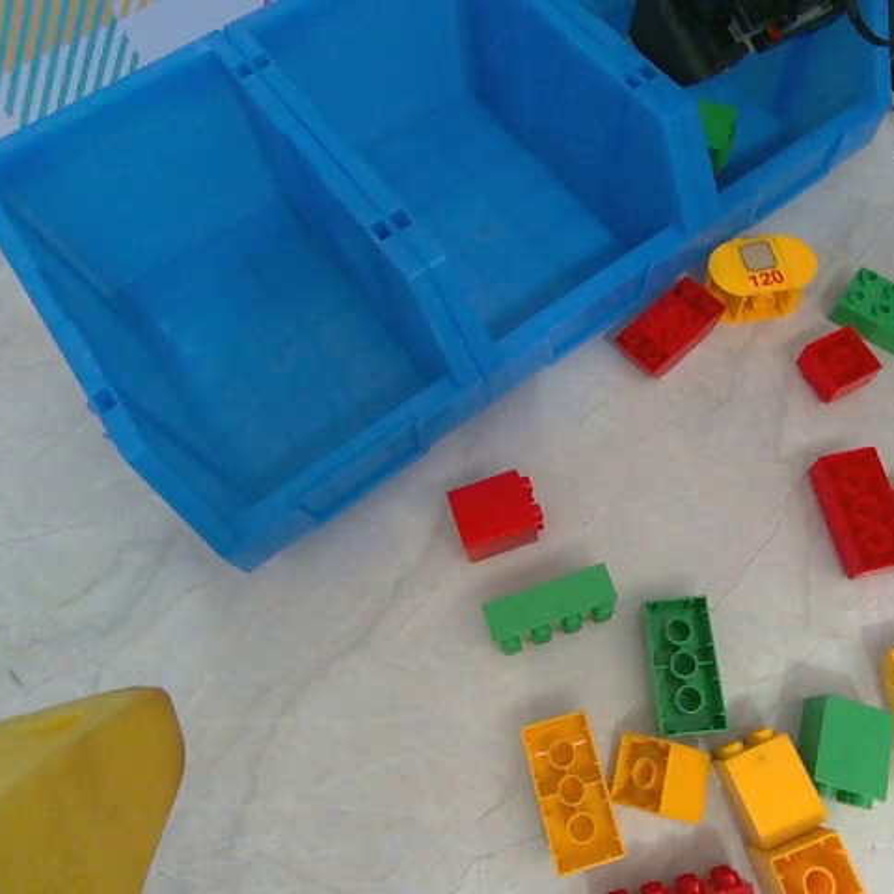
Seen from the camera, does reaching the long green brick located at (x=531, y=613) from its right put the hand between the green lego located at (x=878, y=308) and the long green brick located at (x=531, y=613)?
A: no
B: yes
B
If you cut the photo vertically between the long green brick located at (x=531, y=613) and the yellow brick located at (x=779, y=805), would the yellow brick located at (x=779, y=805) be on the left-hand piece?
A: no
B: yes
A
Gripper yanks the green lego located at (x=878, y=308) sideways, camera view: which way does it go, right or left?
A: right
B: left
B
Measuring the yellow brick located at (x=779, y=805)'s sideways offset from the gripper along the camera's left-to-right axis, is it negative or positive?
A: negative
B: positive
B
